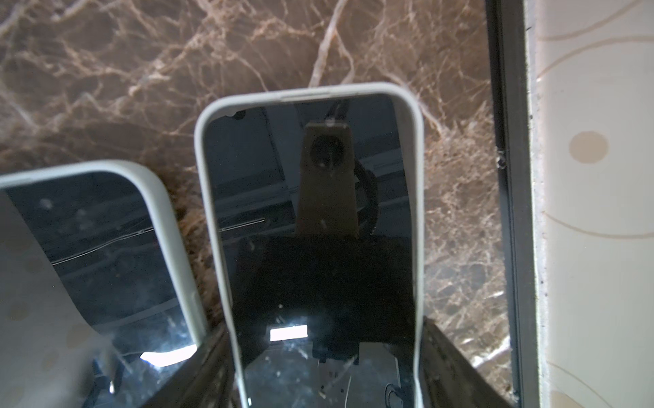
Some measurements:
The spot at (307, 25) has a depth from the camera of 3.2 inches.
The pale-rimmed phone near (311, 211) has a depth from the camera of 3.5 inches.
The side wall near (594, 211) has a depth from the camera of 5.5 inches.
The spot at (161, 376) has a depth from the camera of 3.3 inches.
The spot at (306, 379) has a depth from the camera of 3.8 inches.
The spot at (212, 202) has a depth from the camera of 3.3 inches.
Looking through the camera, the spot at (141, 326) is about 3.1 inches away.
